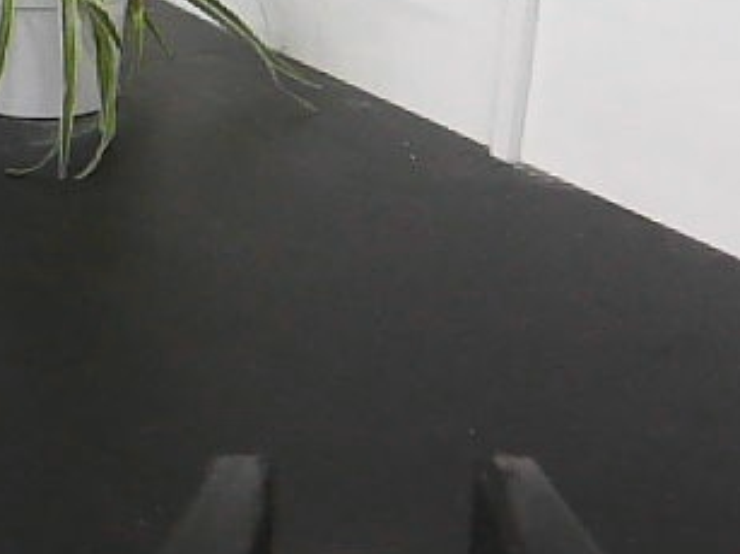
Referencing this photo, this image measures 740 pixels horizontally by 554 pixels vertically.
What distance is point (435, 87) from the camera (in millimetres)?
1190

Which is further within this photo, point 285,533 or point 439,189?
point 439,189

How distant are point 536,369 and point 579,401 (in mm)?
42

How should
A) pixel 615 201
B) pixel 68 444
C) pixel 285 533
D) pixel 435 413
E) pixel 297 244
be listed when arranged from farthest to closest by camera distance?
pixel 615 201 → pixel 297 244 → pixel 435 413 → pixel 68 444 → pixel 285 533

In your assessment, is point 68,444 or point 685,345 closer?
point 68,444

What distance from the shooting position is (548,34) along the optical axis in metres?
1.04

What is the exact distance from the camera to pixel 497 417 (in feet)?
2.28

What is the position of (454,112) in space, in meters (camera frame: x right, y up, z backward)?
(0.085, 0.165, -1.171)

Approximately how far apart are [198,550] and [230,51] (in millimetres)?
1309

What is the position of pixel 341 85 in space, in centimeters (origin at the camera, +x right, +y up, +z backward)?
(-3.0, 21.0, -128.4)

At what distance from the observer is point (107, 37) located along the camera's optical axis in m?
1.05

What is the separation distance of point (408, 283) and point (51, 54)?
446 millimetres

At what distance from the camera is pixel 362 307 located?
813 mm

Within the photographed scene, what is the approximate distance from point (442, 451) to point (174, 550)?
56.7cm

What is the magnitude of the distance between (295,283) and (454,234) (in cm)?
15.7

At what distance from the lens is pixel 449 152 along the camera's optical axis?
1108 millimetres

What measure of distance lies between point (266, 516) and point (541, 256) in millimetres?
809

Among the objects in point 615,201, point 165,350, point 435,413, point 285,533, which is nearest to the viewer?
point 285,533

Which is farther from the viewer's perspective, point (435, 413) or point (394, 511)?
point (435, 413)

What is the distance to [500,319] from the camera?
80.6 cm

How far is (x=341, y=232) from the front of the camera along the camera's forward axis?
92.2 centimetres

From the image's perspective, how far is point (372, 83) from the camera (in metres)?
1.27

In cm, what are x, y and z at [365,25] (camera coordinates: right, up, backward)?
(-0.4, 27.0, -125.6)
